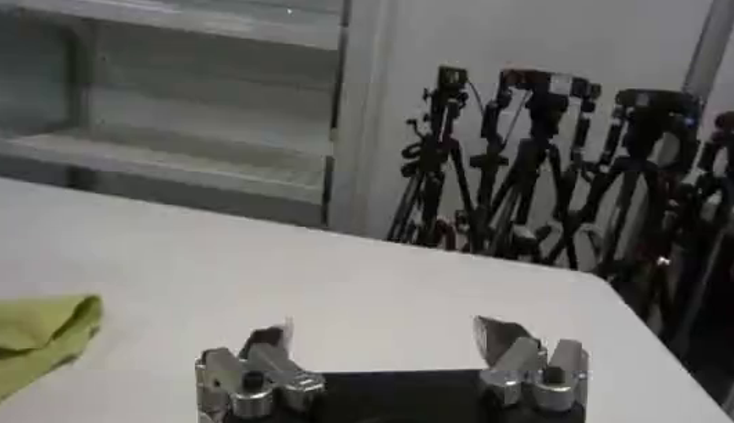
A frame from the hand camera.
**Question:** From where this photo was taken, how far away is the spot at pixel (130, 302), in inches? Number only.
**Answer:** 17.2

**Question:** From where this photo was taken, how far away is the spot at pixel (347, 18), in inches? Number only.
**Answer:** 36.8

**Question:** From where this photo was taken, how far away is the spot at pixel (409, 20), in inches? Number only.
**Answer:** 59.8

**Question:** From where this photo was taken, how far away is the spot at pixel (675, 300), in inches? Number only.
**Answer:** 49.5

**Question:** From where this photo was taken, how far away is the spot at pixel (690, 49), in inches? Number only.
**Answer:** 58.4

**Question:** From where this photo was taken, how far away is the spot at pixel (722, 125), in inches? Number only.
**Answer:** 48.6

